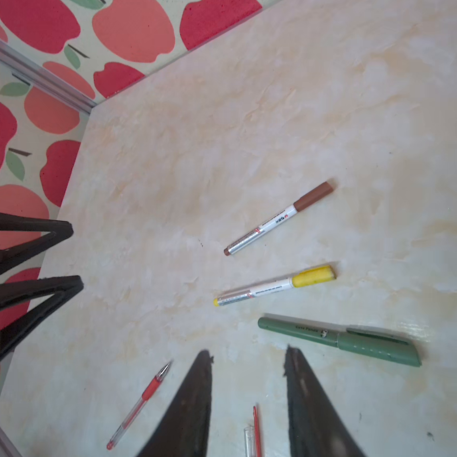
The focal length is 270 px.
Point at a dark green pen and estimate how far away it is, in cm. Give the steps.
Position in the image: (372, 344)
Edges: (260, 318), (418, 354)
Apparent span = √((418 − 260)² + (354 − 318)²) = 162 px
Real span ≈ 13.4 cm
Distance from the camera = focal length × real span ÷ apparent span = 270 × 13.4 ÷ 162 = 22.3 cm
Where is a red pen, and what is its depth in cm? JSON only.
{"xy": [157, 380], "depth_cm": 33.0}
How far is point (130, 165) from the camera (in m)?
0.534
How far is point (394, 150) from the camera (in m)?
0.253
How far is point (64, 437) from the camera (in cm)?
40.7
